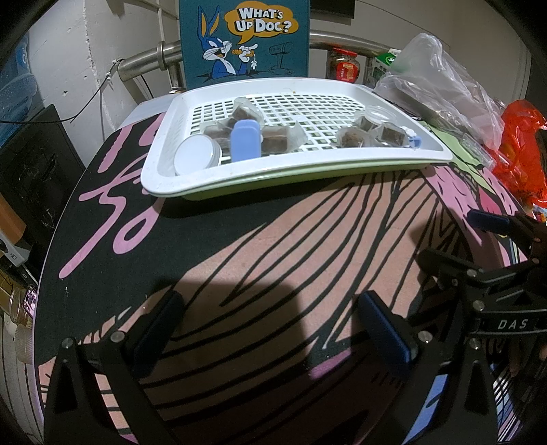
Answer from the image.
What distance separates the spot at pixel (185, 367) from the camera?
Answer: 0.088m.
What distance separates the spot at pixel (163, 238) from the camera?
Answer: 0.138m.
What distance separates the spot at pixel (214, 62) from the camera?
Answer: 0.303m.
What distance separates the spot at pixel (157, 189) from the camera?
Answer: 0.118m.
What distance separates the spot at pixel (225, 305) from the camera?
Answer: 0.111m.
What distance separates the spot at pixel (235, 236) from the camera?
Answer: 0.139m.
